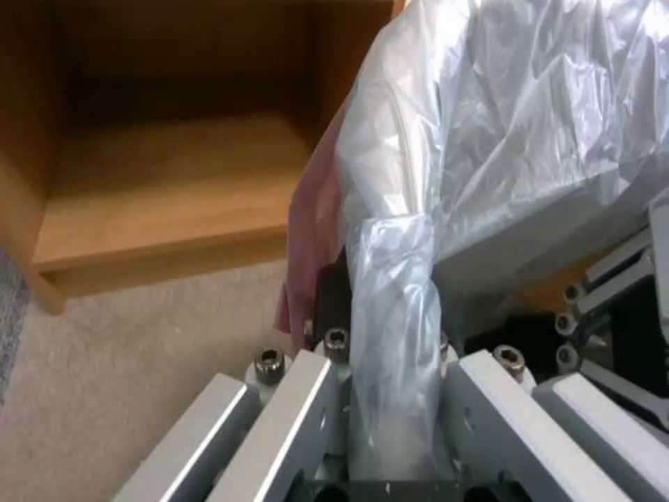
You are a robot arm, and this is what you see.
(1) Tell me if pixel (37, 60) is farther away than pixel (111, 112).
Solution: No
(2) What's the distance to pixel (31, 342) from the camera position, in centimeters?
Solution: 37.8 cm
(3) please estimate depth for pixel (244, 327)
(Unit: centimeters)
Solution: 42.6 cm
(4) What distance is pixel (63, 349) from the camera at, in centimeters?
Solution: 37.9 cm
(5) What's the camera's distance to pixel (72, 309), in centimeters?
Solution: 40.1 cm
